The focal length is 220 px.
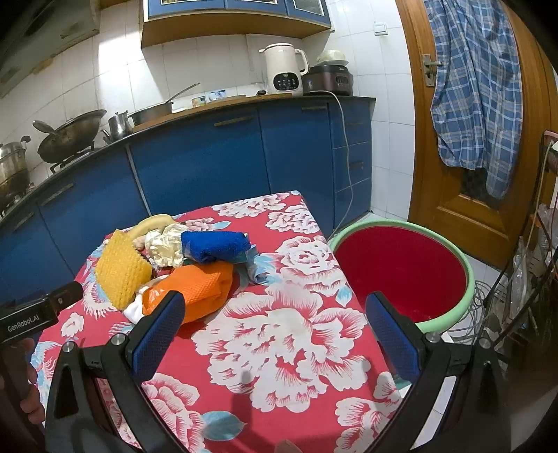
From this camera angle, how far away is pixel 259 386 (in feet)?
0.505

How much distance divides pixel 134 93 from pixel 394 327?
126.5 cm

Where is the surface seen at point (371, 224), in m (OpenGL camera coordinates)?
(0.177, 0.012, -0.375)

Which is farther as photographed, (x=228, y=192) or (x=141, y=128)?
(x=228, y=192)

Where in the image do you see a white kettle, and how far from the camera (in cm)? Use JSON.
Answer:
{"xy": [284, 70], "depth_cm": 77.6}

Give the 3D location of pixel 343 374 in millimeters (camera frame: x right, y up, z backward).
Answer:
(59, -127, -152)

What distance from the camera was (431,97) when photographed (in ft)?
2.263

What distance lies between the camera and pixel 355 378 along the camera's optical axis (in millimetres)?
146

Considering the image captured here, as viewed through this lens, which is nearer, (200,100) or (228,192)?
(228,192)

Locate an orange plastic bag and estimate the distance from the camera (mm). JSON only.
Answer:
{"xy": [199, 288], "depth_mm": 213}

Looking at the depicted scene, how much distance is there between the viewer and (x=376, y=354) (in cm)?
16.1

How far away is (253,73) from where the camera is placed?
106.3cm

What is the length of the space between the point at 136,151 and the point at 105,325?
513mm

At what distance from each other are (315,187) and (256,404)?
95.5cm

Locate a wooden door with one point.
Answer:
[463, 198]

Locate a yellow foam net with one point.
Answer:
(120, 270)

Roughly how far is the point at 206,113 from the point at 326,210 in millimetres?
762

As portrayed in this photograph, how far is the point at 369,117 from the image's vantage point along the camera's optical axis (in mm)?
1058

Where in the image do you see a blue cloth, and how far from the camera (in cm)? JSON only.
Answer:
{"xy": [216, 246], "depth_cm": 22.4}

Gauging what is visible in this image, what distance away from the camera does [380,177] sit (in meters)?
1.226

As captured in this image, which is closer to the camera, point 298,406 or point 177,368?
point 298,406

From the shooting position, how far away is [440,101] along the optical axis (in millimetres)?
652
